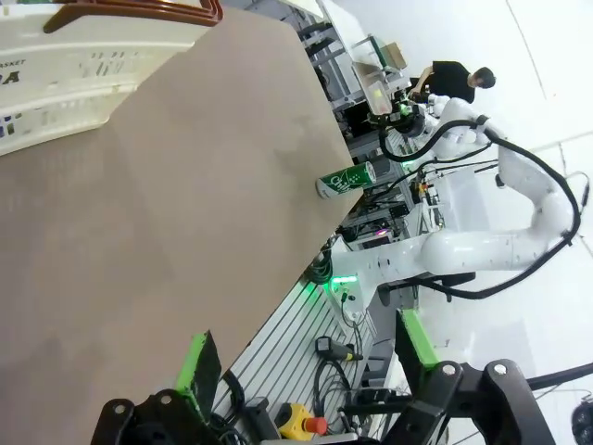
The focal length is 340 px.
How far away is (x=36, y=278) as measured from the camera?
9.62 inches

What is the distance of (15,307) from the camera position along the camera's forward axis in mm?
218

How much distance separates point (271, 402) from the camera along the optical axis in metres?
0.657

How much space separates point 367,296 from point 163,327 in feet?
2.376

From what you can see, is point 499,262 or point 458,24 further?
point 458,24

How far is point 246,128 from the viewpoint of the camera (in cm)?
59.6

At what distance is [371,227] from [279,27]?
2.139 metres

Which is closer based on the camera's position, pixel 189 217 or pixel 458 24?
pixel 189 217

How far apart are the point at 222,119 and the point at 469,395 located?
54.5 cm

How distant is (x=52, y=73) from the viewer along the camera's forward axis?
17.4cm

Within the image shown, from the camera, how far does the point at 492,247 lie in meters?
0.764

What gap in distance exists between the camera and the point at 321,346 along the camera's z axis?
0.846 m

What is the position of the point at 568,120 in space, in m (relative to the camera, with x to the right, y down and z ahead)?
(2.773, -1.110, 2.531)

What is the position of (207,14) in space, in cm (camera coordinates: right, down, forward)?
(-7.2, -16.9, 22.3)

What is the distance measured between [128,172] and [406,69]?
3.598 m

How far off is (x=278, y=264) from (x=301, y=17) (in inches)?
125.40

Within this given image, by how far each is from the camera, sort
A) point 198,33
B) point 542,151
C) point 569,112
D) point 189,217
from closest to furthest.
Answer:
point 198,33
point 189,217
point 569,112
point 542,151

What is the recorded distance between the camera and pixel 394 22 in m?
3.043

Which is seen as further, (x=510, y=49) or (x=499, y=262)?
(x=510, y=49)

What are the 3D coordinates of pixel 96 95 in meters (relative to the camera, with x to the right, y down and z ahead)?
(-0.184, -0.121, 0.253)

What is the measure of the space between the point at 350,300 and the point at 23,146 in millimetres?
912

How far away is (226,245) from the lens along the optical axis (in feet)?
1.580

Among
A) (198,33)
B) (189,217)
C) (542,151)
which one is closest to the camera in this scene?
(198,33)
